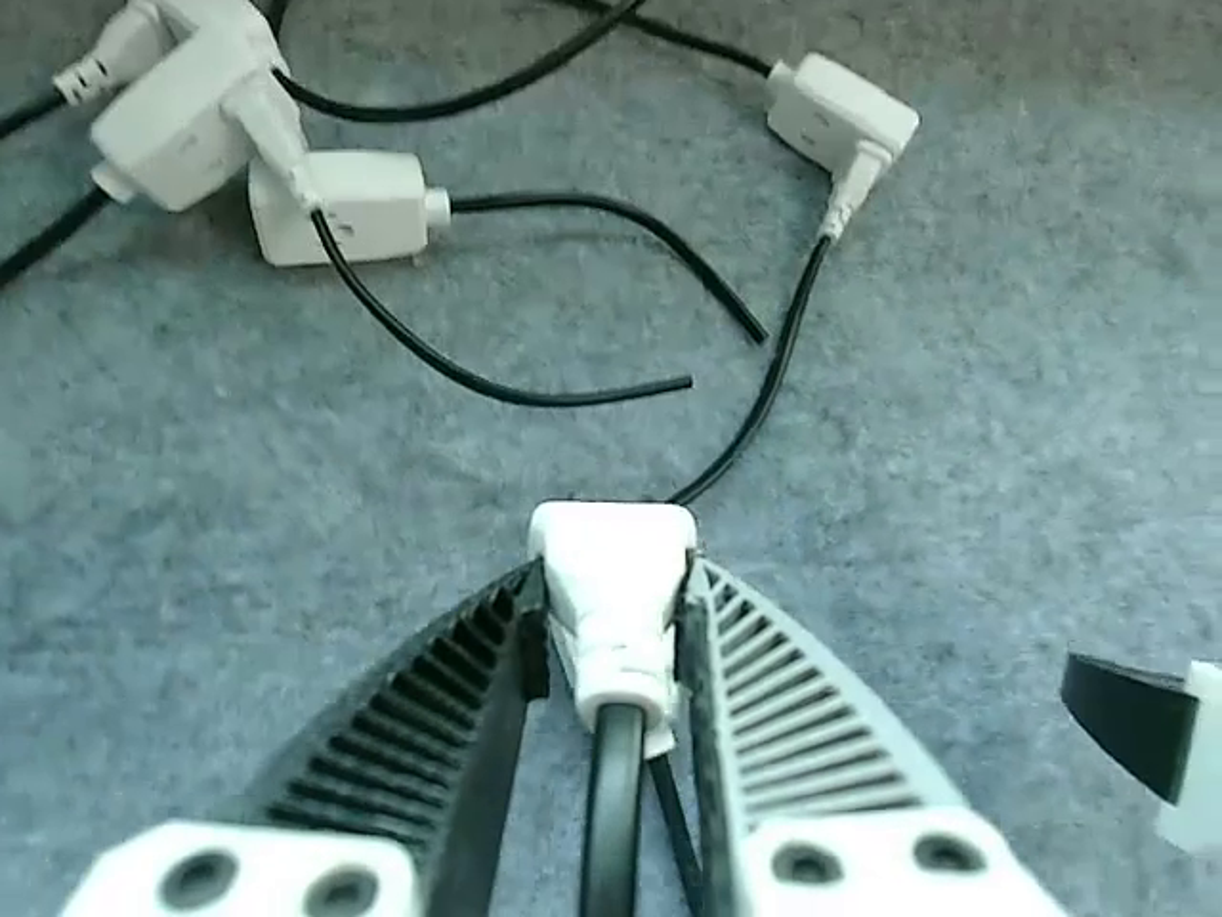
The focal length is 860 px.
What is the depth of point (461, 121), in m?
0.304
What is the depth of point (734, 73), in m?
0.342
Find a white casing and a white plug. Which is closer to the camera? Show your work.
White casing: at (379, 205), depth ~ 25.0 cm
White plug: at (829, 113), depth ~ 31.0 cm
Depths: 25.0 < 31.0
Closer: white casing
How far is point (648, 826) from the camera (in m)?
0.224
